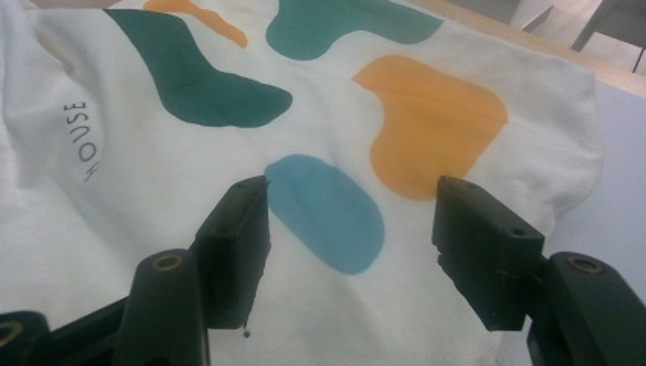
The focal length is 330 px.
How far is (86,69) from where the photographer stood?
0.578 ft

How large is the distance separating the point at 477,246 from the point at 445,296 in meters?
0.07

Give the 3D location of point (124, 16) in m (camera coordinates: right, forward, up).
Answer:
(-0.110, 0.183, 0.094)

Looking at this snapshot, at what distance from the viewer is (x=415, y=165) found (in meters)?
0.18

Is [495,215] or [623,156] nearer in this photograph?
[495,215]

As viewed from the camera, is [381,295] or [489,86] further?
[489,86]

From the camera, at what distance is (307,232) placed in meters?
0.15

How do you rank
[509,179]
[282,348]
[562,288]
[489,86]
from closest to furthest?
[562,288], [282,348], [509,179], [489,86]

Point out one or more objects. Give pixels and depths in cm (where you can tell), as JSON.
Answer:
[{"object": "blue blob", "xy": [328, 208], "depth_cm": 16.5}, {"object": "cloth", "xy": [189, 229]}]

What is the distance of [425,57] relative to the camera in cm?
23.4

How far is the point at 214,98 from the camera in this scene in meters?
0.20

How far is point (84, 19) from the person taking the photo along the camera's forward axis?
0.18m

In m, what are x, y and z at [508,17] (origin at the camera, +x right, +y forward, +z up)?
(0.827, 1.454, 0.737)

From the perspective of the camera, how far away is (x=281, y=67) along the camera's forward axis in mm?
250

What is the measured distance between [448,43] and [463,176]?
10.7 cm

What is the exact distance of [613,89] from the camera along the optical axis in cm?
29.7

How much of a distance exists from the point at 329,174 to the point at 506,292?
0.377ft
